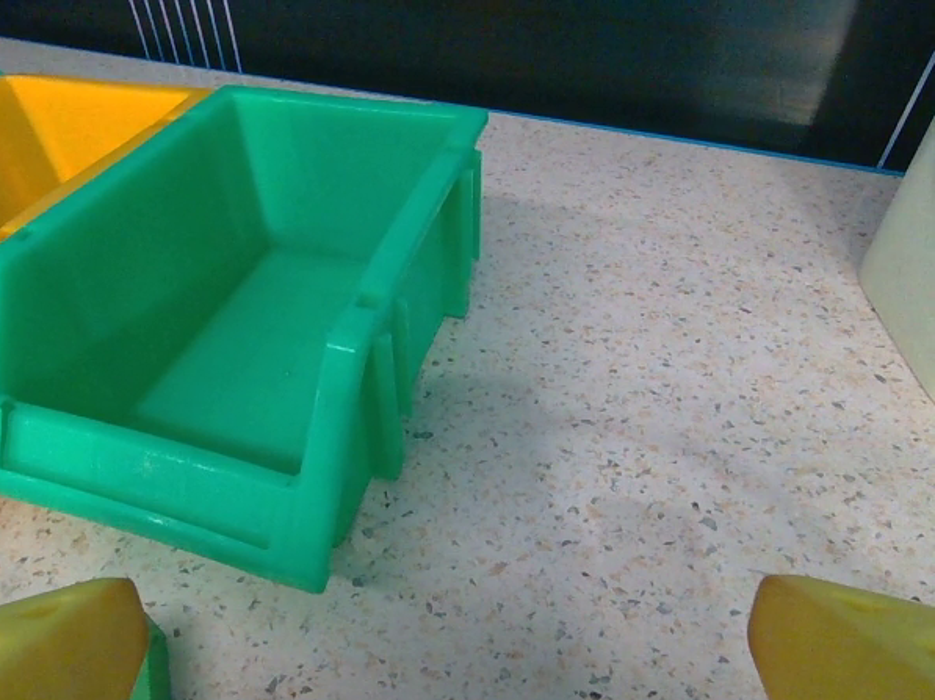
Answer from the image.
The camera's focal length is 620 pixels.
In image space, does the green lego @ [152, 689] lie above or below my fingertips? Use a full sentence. In the 2D image, the green lego @ [152, 689] is below the fingertips.
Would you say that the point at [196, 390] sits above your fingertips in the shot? Yes.
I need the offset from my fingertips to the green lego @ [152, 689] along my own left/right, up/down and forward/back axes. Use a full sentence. The hand-frame displacement from the fingertips to the green lego @ [152, 689] is 2.9 inches to the left, 2.7 inches down and 1.4 inches forward.
